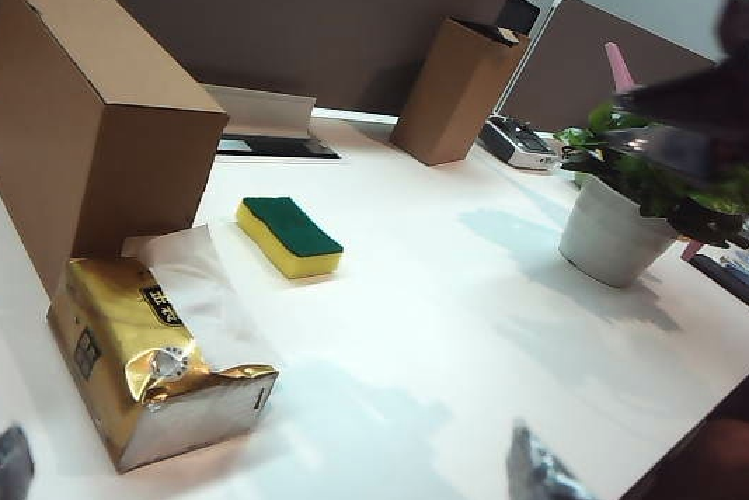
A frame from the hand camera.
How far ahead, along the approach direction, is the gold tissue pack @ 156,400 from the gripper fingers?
0.197 m
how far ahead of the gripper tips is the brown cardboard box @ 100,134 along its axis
0.305 m
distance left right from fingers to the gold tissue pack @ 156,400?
0.091 m left
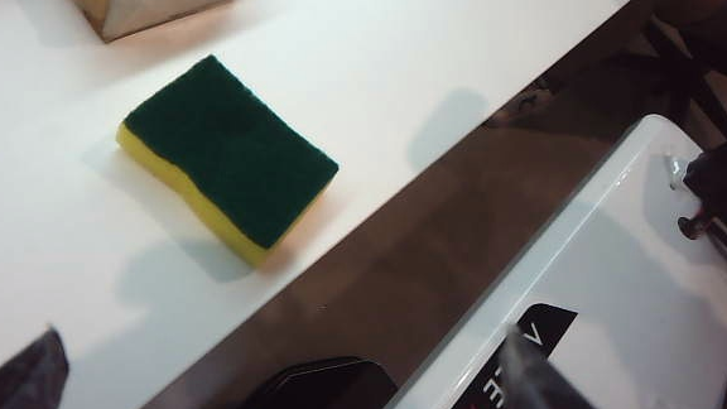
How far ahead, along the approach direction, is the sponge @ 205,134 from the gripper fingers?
0.203 m
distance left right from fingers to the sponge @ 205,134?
0.065 m left
